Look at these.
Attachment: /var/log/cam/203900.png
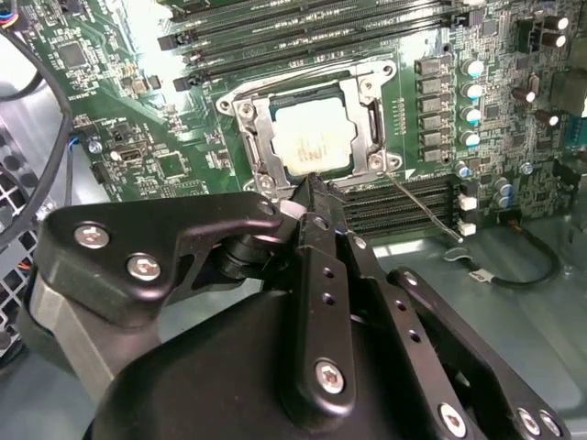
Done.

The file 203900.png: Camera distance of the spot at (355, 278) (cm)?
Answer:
10.6 cm
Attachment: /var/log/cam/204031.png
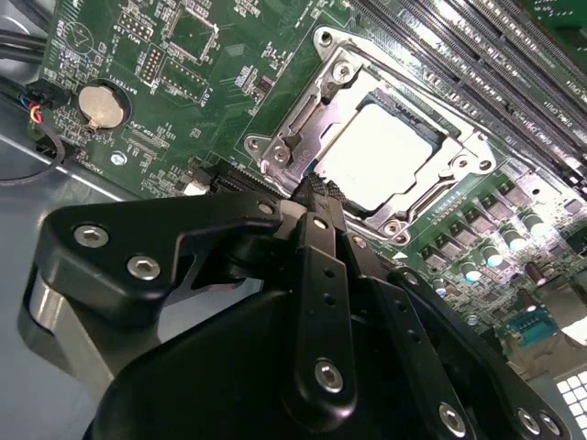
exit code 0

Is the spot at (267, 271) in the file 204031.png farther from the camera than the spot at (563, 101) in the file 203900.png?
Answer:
no
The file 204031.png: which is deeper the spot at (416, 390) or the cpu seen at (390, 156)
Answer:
the cpu seen at (390, 156)
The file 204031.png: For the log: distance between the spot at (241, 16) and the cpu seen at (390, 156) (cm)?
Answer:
8.5 cm
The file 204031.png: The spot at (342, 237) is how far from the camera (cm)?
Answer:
12.6 cm
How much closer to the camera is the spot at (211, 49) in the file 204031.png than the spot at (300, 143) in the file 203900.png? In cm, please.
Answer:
6.5 cm
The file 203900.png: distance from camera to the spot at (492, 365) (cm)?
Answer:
9.0 cm
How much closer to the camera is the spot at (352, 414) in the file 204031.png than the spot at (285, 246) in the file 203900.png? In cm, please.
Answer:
5.0 cm
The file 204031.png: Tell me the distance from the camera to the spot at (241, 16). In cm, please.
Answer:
14.2 cm
